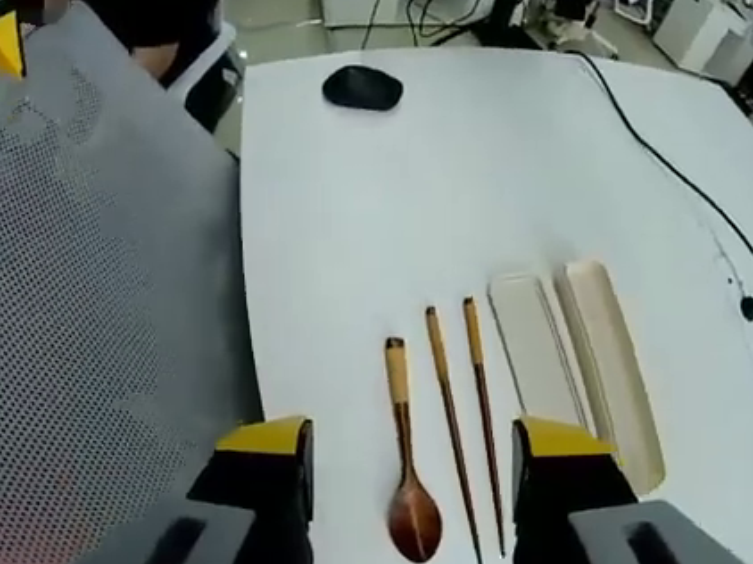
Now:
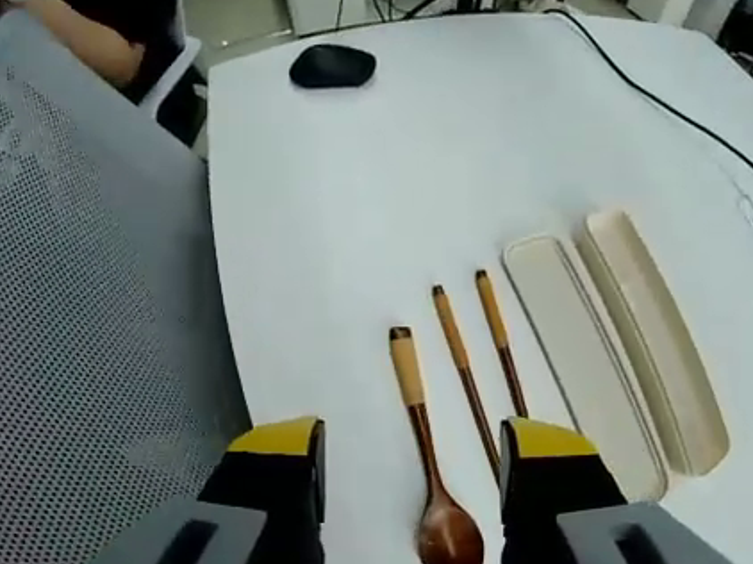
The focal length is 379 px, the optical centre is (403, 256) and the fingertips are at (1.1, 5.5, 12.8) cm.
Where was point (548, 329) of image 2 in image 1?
[519, 356]
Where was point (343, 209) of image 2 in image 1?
[357, 228]
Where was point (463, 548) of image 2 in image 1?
[424, 525]
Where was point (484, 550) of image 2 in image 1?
[442, 528]
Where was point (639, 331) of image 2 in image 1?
[597, 368]
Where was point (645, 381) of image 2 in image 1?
[596, 411]
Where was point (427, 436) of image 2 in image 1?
[407, 430]
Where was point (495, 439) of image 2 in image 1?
[463, 440]
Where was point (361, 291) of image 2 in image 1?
[365, 303]
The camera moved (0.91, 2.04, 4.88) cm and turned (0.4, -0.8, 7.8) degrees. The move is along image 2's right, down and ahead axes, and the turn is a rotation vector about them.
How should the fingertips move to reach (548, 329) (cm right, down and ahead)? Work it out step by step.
Same point in image 1: (519, 356)
Lens distortion: too large to triangulate
Depth by eye ≈ 26.3 cm
Right of the camera ≈ 10.7 cm
Down from the camera ≈ 5.4 cm
Offset = (right, down, depth) - fingertips = (10.7, 5.4, 26.3) - (1.1, 5.5, 12.8) = (9.6, -0.1, 13.5) cm
If I closed now, would that point be between the fingertips? no
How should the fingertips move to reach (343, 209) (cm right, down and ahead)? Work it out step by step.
Same point in image 1: (357, 228)
Lens distortion: small
Corrected for the turn = (357, 228) rotated by (-0.4, 0.8, -7.8) degrees = (359, 237)
Parallax in y = 237 - 209 = 28 px
Pixels from centre = 237 - 256 = -19 px
Depth = (focal length · move down - pixels from centre · move ahead) / parallax = (379 · 2.04 - (-19) · 4.88) / 28 = (773.16 - (-92.72)) / 28 = 865.88 / 28 = 30.9 cm
Right of the camera = (x - centre x) · depth / focal length = (343 - 403) · 30.9 / 379 = -4.9 cm
Down from the camera = (y - centre y) · depth / focal length = (209 - 256) · 30.9 / 379 = -3.8 cm
Offset = (right, down, depth) - fingertips = (-4.9, -3.8, 30.9) - (1.1, 5.5, 12.8) = (-6.0, -9.3, 18.1) cm
If I closed now, would that point be between the fingertips? no
